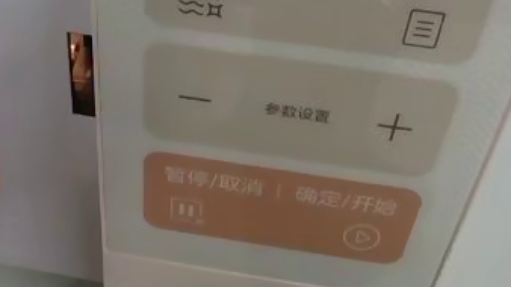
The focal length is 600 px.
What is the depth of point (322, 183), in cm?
12.4
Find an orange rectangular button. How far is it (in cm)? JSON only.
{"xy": [219, 200], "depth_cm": 13.1}
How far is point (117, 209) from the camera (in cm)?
13.7
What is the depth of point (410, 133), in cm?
11.4
